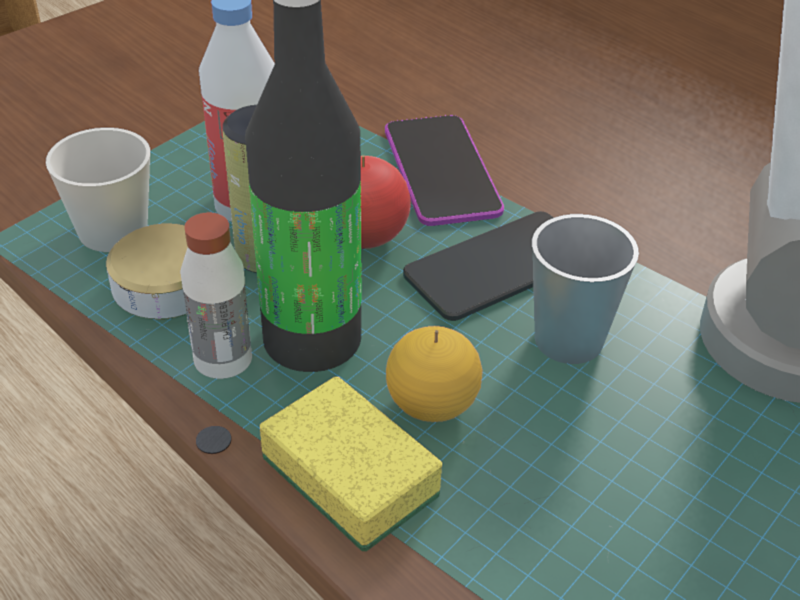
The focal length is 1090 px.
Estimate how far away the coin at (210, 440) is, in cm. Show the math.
Physical size: about 2.4 cm
Opposite edges: (196, 440), (231, 440)
Apparent size = 231 - 196 = 35 px
Distance from the camera = focal length * physical size / apparent size = 1090 * 2.4 / 35 = 74.7 cm
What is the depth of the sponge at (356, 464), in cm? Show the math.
Physical size: about 11.1 cm
Opposite edges: (292, 404), (411, 516)
Apparent size = sqrt((411 - 292)^2 + (516 - 404)^2) = 163 px
Distance from the camera = focal length * physical size / apparent size = 1090 * 11.1 / 163 = 74.2 cm
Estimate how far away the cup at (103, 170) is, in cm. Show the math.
Physical size: about 9.4 cm
Opposite edges: (86, 130), (131, 231)
Apparent size = sqrt((131 - 86)^2 + (231 - 130)^2) = 111 px
Distance from the camera = focal length * physical size / apparent size = 1090 * 9.4 / 111 = 92.3 cm
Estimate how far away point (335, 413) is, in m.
0.737
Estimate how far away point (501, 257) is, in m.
0.905
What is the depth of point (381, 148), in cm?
103.4
